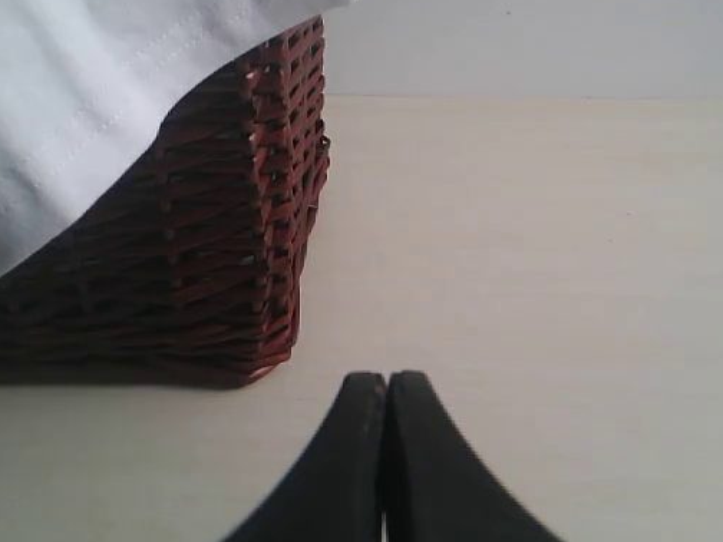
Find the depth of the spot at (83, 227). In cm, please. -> 31 centimetres
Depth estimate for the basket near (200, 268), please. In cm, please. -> 32 centimetres
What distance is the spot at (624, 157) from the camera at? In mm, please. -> 541 millimetres
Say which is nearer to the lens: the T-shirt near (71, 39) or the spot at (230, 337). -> the T-shirt near (71, 39)
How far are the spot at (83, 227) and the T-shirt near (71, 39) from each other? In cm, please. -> 13 centimetres
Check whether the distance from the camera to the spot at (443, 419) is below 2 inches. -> no
